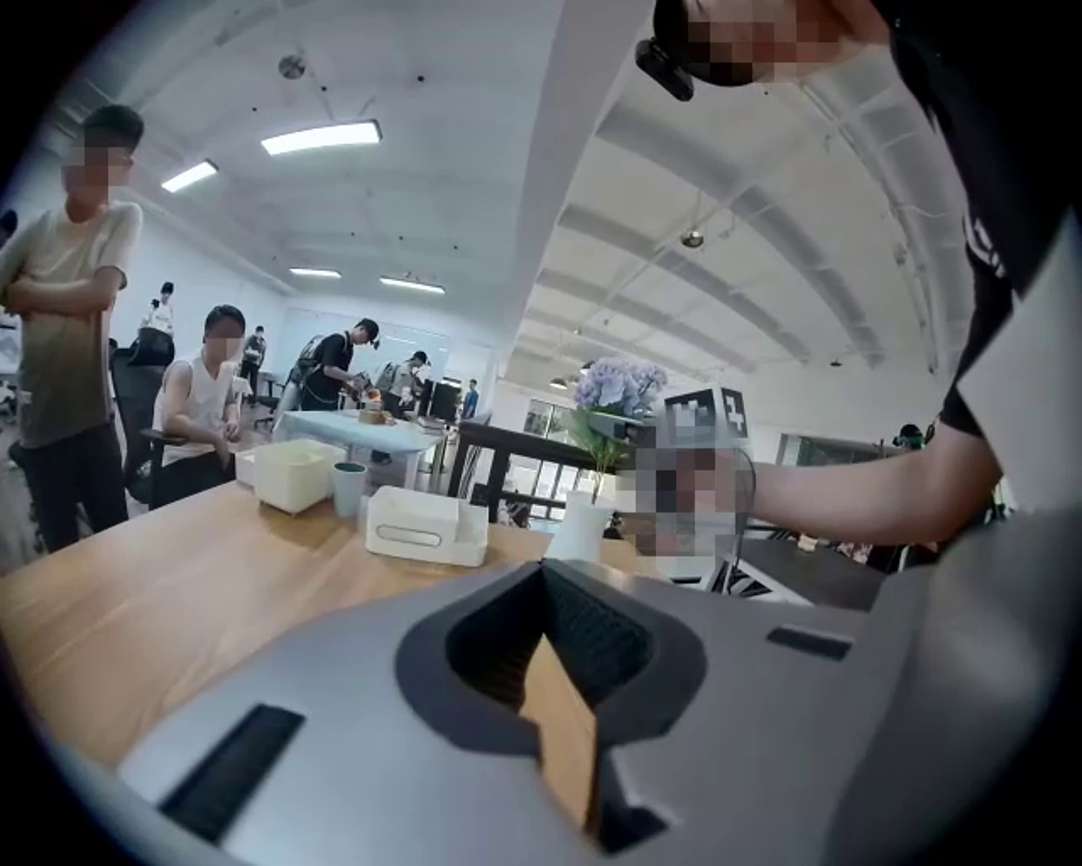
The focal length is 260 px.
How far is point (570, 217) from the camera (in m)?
2.741
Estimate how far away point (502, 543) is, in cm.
65.5
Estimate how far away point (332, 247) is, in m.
3.779
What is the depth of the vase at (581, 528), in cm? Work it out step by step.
Physical size ≈ 6.9 cm
Edges: (559, 523), (602, 534)
Apparent size = √((602 - 559)² + (534 - 523)²) = 44 px
Depth = focal length × physical size / apparent size = 260 × 6.9 / 44 = 40.8 cm
